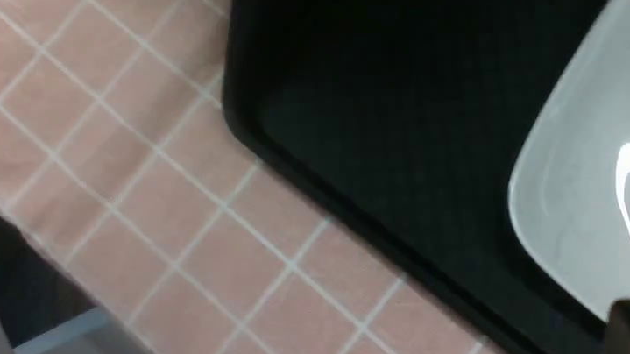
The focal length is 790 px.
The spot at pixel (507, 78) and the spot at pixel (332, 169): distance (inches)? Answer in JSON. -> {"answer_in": 3.9}
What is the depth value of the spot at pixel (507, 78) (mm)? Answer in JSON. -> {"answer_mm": 391}
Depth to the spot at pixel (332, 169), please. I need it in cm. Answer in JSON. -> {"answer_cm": 40.5}
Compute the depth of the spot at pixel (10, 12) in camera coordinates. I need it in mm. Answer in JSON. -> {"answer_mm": 466}
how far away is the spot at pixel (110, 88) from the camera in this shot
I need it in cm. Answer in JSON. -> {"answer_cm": 44.4}
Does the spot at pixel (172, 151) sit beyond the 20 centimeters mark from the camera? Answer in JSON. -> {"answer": true}
